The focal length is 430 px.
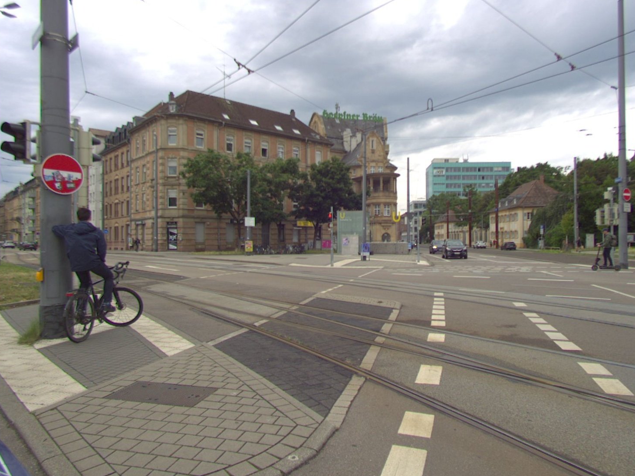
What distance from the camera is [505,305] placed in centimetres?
956

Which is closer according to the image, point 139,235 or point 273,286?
point 273,286

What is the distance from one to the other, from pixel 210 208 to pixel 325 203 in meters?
13.8

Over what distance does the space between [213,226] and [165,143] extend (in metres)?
10.6

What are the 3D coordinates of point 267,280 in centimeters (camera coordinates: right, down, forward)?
(-182, 152, 1594)

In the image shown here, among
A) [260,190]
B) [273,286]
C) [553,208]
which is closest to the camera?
[273,286]

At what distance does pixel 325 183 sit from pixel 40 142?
146 ft

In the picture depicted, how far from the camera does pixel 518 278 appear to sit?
1535 cm

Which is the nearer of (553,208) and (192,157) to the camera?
(192,157)

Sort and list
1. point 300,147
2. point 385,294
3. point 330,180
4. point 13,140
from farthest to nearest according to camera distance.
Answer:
point 300,147 → point 330,180 → point 385,294 → point 13,140

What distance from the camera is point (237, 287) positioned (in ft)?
44.3

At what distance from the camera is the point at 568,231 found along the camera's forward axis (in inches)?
2020

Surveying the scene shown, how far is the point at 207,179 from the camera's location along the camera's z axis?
4156cm

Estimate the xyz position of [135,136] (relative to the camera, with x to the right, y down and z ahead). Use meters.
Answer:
(-23.37, -12.77, 56.49)

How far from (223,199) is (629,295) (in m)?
39.4

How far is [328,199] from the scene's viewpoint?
51.9m

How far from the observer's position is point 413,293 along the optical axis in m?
12.0

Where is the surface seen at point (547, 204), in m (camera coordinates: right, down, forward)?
(38.42, -5.44, 70.68)

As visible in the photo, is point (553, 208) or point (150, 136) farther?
point (553, 208)

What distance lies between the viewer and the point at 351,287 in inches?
528

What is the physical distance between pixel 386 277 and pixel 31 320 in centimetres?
1203

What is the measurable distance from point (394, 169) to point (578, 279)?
2574 inches

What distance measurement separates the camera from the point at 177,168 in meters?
50.0
